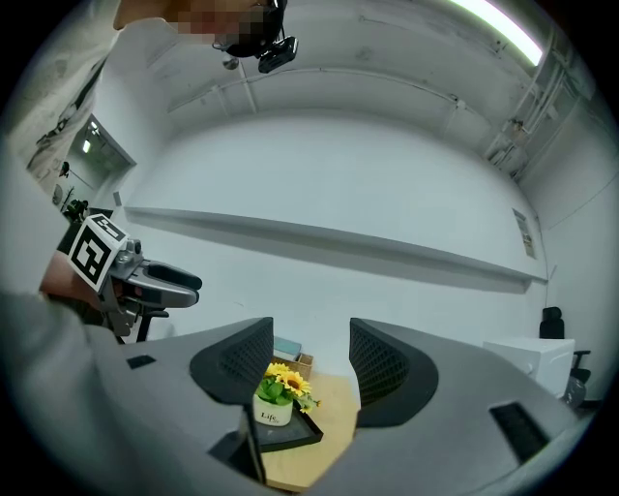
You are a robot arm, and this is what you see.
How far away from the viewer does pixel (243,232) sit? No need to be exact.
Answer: 0.97 m.
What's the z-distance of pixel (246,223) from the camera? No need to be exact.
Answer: 0.91 m.
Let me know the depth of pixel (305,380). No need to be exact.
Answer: 0.53 m.
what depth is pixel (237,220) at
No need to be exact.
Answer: 0.90 m.
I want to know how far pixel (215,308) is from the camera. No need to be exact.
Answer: 0.79 m.
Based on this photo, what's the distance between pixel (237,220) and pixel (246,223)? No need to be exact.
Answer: 0.06 m.
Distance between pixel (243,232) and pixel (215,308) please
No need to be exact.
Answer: 0.54 m.
